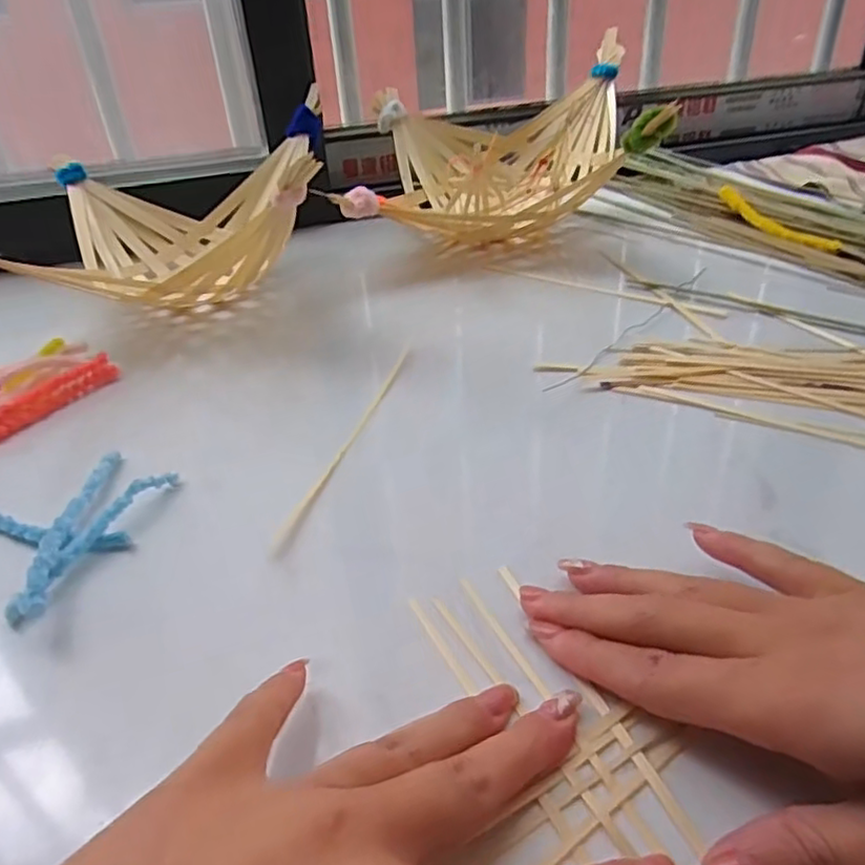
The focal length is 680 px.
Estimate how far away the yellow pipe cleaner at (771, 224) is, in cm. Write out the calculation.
Opposite edges: (717, 192), (836, 254)
Physical span ≈ 9.9 cm
Apparent span = sqrt((836 - 717)^2 + (254 - 192)^2) = 134 px
Depth = focal length * physical span / apparent span = 680 * 9.9 / 134 = 50.2 cm
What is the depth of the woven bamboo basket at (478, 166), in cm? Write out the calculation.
Opposite edges: (311, 192), (617, 106)
Physical span ≈ 24.7 cm
Apparent span = sqrt((617 - 311)^2 + (192 - 106)^2) = 318 px
Depth = focal length * physical span / apparent span = 680 * 24.7 / 318 = 52.8 cm
